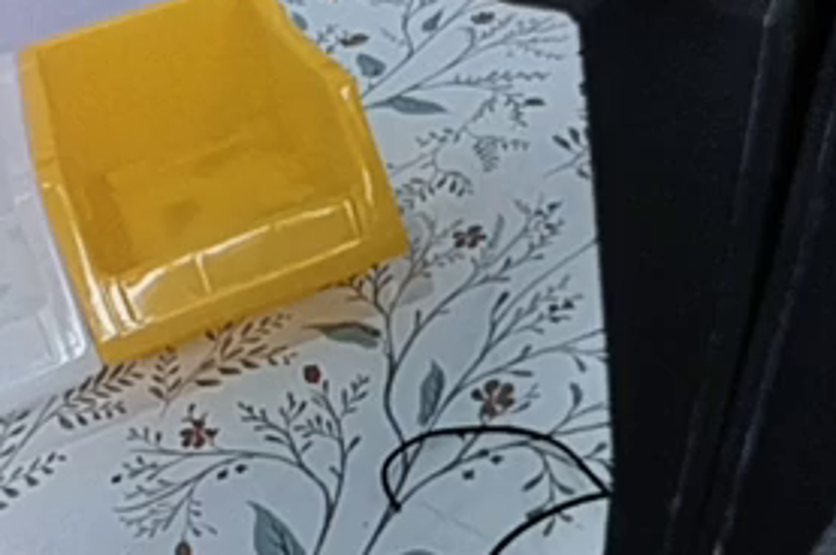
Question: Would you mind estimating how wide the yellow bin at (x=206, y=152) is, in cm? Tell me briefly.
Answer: The yellow bin at (x=206, y=152) measures 11.9 centimeters across.

